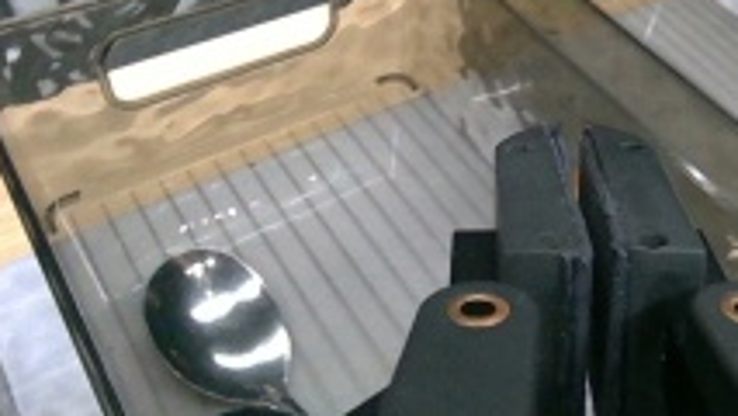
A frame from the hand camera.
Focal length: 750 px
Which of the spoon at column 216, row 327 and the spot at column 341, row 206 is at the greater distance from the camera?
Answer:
The spot at column 341, row 206 is the more distant one.
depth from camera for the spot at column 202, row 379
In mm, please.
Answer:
I'd say 234 millimetres.
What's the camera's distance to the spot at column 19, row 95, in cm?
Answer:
Its depth is about 24.6 centimetres.
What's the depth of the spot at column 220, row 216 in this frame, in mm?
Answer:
279 millimetres.
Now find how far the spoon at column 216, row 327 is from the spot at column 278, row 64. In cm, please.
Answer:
Just about 10.2 centimetres.
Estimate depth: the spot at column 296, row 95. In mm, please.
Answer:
The camera is 300 millimetres from the spot at column 296, row 95.
